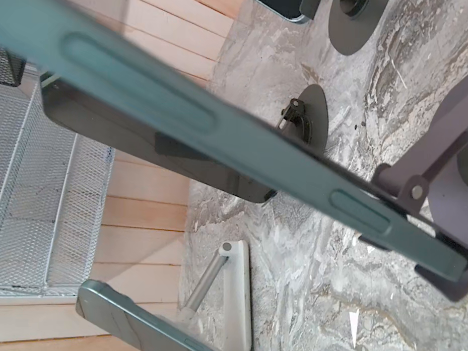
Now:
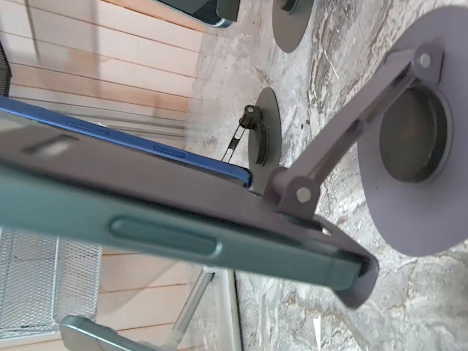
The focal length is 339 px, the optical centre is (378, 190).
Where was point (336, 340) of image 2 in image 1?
[377, 334]
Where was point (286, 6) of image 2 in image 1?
[351, 11]
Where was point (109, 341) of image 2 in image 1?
[128, 310]
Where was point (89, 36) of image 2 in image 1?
[119, 4]
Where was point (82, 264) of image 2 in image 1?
[83, 231]
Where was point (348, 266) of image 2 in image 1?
[461, 260]
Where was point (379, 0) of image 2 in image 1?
[463, 23]
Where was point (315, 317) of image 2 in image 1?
[352, 311]
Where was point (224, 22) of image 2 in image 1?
[303, 19]
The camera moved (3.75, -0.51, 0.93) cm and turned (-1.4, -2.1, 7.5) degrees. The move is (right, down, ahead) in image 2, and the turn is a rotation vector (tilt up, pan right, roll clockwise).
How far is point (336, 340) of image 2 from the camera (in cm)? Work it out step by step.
In image 1: (377, 334)
Lens distortion: small, but non-square pixels can throw off triangulation
Depth by eye ≈ 17.6 cm
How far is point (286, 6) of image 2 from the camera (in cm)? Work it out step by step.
In image 1: (351, 11)
Lens distortion: small, but non-square pixels can throw off triangulation
Depth by eye ≈ 23.6 cm
